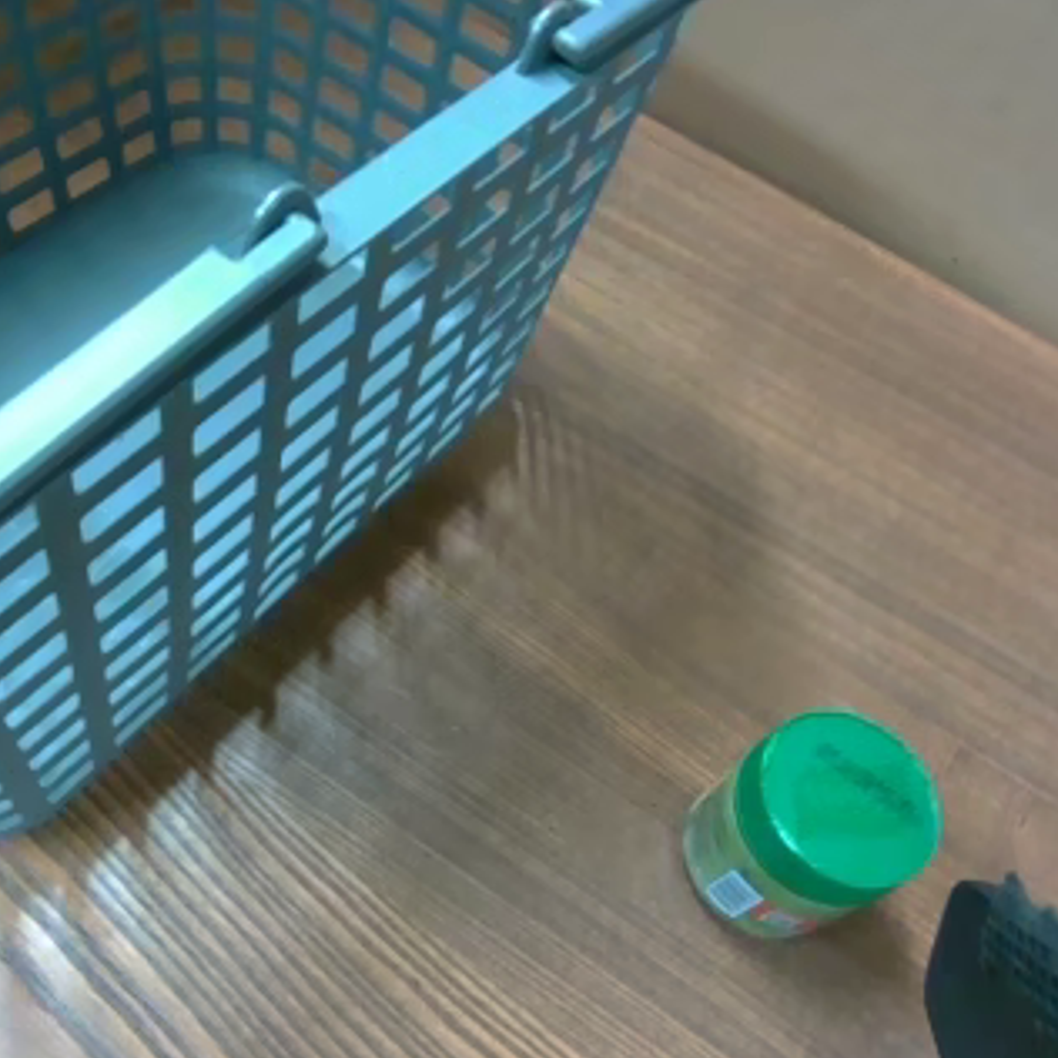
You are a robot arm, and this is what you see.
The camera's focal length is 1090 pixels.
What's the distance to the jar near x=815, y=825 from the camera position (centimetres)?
That's 37.3 centimetres.

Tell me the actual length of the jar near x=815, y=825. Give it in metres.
close to 0.095 metres

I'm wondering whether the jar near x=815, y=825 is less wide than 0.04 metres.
No

